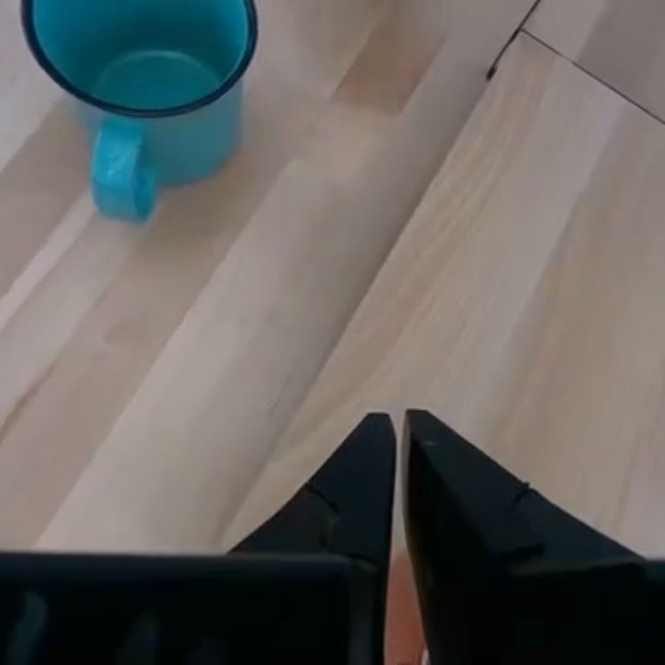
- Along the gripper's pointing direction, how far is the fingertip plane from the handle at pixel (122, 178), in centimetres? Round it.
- 22 cm ahead.
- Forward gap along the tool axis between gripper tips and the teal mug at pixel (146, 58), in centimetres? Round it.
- It's 32 cm.
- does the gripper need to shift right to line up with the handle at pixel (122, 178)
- no
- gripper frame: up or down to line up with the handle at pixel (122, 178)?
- Move up.
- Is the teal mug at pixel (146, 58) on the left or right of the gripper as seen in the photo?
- Left, as far as I can tell.
